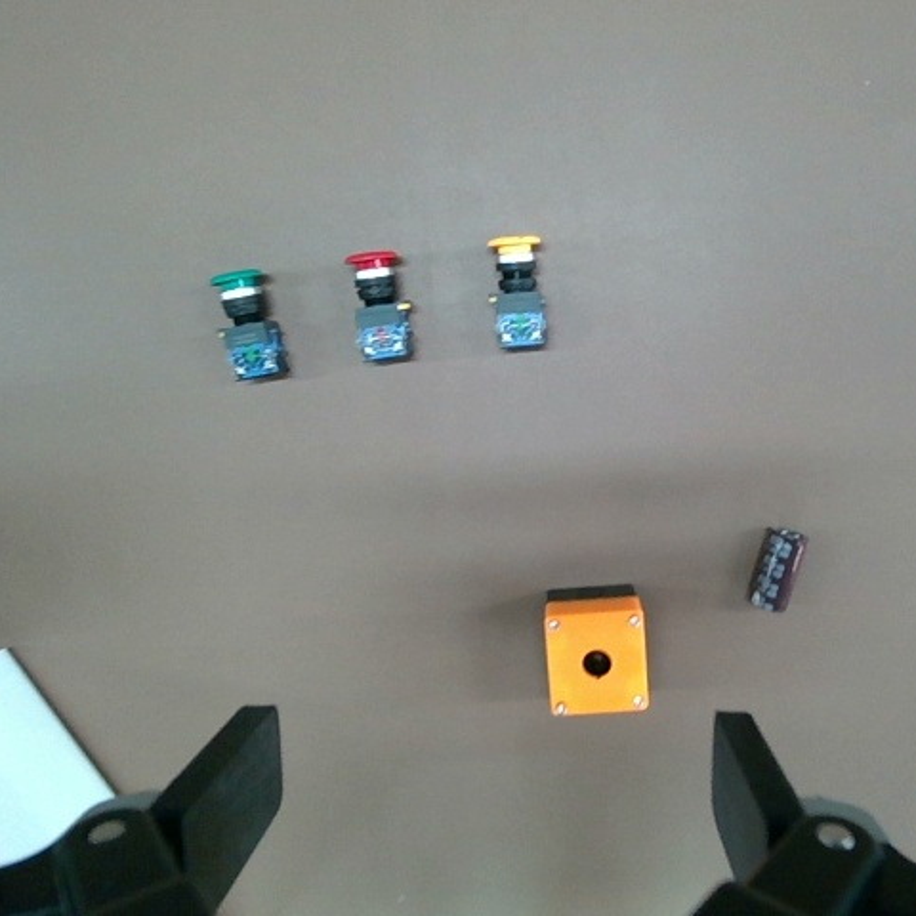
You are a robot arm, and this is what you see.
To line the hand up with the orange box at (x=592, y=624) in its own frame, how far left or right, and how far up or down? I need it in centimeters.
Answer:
The gripper should go 4.4 centimeters to the right and 10.4 centimeters down.
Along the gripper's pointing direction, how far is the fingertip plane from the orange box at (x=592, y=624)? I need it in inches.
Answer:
Approximately 14.5 inches.
